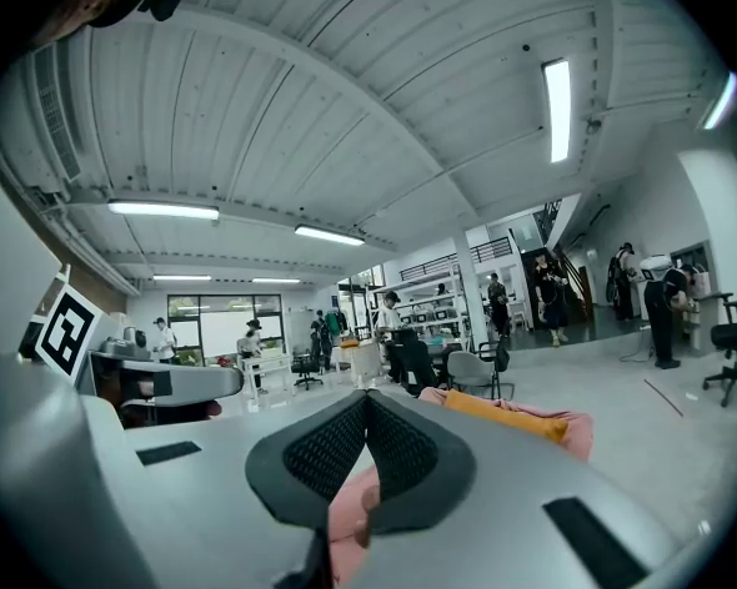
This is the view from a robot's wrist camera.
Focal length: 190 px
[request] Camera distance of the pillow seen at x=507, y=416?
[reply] 0.39 m
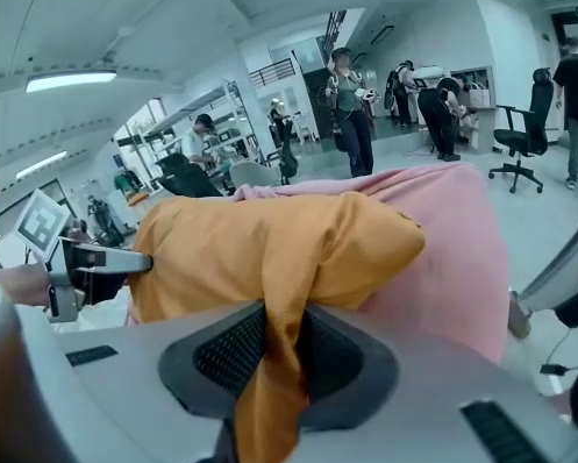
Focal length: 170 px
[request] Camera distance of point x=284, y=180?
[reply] 1.63 m
